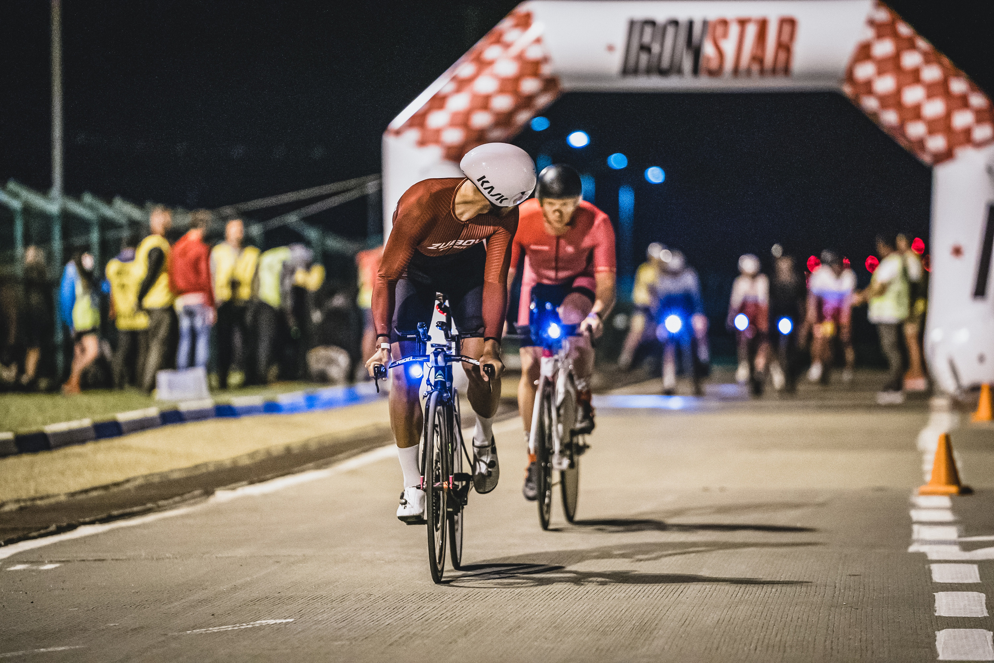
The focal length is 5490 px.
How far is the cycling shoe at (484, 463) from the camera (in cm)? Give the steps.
Edge pixels: (491, 439), (491, 491)
True size parallel to the image plane ≈ 18.8 cm
Size in the image = 491 - 439 = 52 px
Distance = focal length * true size / size in the image = 5490 * 18.8 / 52 = 1984.8 cm
